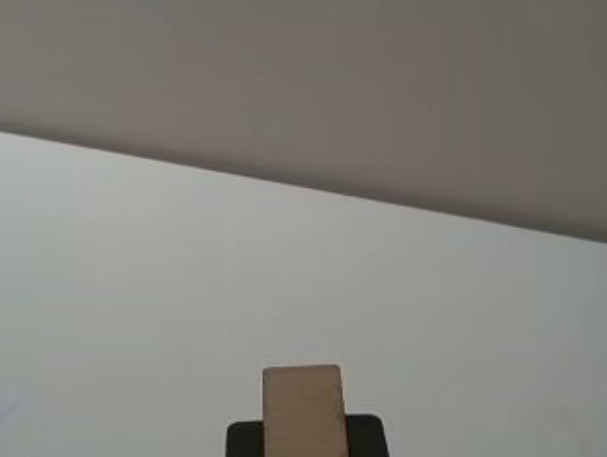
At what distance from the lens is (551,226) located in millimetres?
423

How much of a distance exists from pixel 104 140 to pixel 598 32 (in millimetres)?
285

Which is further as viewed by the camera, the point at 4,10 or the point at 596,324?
the point at 4,10

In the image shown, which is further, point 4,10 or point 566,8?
point 4,10

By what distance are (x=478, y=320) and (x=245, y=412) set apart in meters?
0.120

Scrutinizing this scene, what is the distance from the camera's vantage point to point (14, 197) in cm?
41.8

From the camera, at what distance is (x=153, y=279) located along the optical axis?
1.219 ft

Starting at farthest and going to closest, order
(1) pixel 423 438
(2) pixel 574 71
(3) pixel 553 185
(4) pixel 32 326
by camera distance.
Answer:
(3) pixel 553 185, (2) pixel 574 71, (4) pixel 32 326, (1) pixel 423 438

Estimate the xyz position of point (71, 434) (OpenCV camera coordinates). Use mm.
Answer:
(-92, 81, 300)

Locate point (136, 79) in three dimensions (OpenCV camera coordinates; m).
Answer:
(-0.097, -0.086, 0.444)

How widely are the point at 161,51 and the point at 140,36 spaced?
1.5cm

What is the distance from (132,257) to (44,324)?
5.7 centimetres

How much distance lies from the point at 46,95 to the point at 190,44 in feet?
0.351

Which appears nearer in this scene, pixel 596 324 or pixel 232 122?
pixel 596 324

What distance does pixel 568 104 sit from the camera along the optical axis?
38.4cm

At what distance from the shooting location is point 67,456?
0.292 meters

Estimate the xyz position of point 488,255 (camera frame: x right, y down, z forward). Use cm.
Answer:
(9.5, 1.4, 39.9)

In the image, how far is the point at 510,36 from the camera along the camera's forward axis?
1.228 feet

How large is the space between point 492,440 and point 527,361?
0.156ft

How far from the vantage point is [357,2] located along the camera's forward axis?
38.6 cm

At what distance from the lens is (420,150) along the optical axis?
0.419m

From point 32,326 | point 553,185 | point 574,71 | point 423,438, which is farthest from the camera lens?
point 553,185

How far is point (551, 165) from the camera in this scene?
15.90 inches
